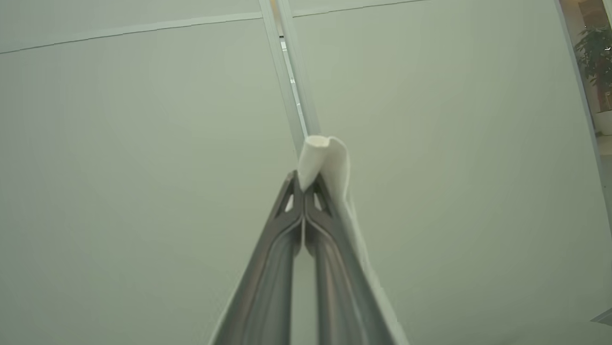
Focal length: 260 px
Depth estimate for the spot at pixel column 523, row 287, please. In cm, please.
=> 63.1
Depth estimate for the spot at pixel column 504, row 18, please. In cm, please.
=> 62.0
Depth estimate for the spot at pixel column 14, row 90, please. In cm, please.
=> 42.3
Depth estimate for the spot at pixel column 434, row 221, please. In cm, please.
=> 58.4
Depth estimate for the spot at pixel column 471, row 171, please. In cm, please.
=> 60.2
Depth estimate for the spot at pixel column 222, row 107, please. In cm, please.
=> 48.2
